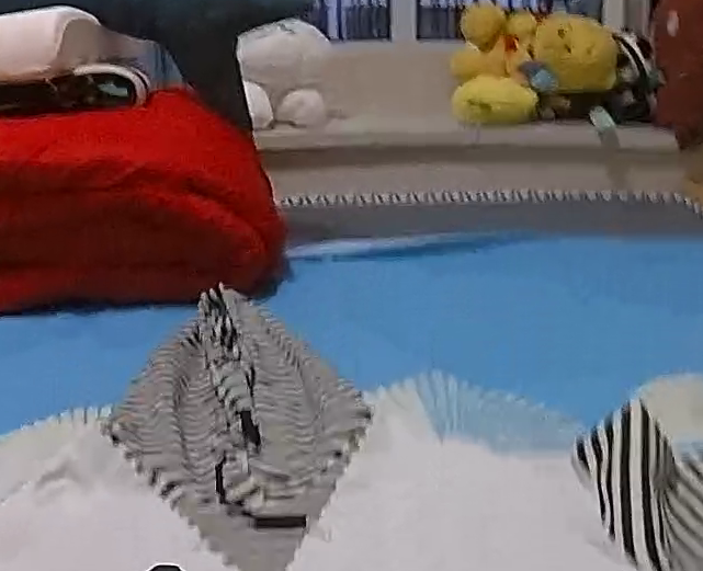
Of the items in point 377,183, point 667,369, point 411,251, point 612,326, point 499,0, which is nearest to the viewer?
point 667,369

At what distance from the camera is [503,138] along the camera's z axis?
1.470 meters

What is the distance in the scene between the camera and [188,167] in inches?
38.28

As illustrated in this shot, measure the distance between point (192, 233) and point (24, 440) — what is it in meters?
0.361

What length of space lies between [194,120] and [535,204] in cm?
63.7

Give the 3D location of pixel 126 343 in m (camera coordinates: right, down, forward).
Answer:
(-0.255, 0.062, 0.907)

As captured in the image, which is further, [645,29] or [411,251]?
[645,29]

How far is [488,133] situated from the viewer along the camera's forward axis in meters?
1.471

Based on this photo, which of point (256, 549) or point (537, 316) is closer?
point (256, 549)

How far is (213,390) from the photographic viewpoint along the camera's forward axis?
741 mm

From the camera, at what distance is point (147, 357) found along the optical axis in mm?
868

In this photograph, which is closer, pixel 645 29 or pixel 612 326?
pixel 612 326

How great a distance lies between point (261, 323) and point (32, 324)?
1.050 feet

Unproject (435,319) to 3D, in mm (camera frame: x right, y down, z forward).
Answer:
(96, 38, 935)

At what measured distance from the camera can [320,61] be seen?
1515mm

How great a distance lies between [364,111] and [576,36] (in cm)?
43.4

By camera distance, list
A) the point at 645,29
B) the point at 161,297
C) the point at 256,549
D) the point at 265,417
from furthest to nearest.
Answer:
the point at 645,29
the point at 161,297
the point at 265,417
the point at 256,549

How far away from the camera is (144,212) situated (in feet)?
3.153

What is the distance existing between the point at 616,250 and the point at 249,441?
74.0cm

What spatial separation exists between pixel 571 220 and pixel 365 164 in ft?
1.256

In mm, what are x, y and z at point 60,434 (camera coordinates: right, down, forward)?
(-267, 130, 710)

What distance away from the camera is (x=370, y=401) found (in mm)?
742

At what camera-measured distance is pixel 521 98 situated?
147.4 centimetres
